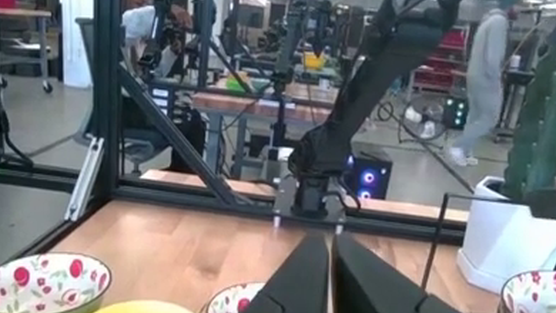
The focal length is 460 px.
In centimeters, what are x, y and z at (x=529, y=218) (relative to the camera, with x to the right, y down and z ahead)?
(32.9, 8.1, 59.5)

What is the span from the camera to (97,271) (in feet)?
1.635

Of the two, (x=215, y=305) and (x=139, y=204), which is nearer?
(x=215, y=305)

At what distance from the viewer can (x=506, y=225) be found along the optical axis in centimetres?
61.3

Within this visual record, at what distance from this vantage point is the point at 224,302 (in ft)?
1.566

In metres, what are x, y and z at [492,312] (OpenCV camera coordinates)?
(0.286, 0.208, 0.599)

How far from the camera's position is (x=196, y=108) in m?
2.204

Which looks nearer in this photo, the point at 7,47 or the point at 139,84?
the point at 139,84

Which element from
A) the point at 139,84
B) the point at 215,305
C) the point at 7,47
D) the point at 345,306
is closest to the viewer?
the point at 345,306

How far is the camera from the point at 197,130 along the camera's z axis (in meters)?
2.344

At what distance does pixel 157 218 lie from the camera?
0.772 metres

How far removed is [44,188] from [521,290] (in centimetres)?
78.5

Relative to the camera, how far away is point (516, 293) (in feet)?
1.384

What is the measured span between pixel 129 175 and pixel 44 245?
279 millimetres

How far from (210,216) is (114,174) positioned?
0.192 meters

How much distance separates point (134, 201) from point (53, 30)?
4668 millimetres

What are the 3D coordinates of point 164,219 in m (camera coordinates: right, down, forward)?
(-0.189, 0.106, 0.769)

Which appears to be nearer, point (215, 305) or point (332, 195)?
point (215, 305)

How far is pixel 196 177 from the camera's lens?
93.7 cm

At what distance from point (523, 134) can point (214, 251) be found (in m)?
0.468

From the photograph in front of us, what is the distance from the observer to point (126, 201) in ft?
2.708

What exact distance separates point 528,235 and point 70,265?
0.572 meters

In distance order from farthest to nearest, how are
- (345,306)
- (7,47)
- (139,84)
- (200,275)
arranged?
(7,47) > (139,84) > (200,275) > (345,306)
